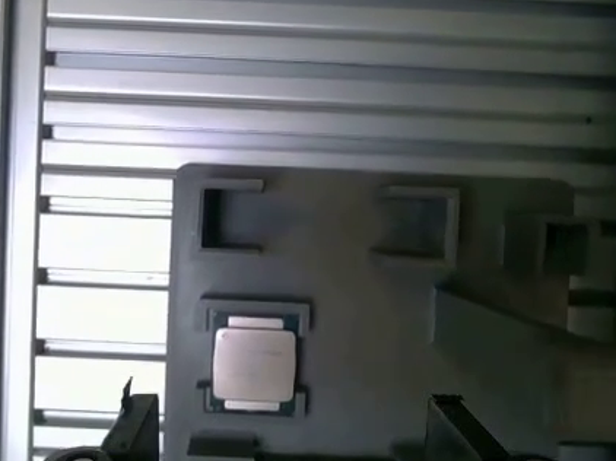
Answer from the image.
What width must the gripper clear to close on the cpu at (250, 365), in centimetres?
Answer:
4.4
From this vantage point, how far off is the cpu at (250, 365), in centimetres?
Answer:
29.8
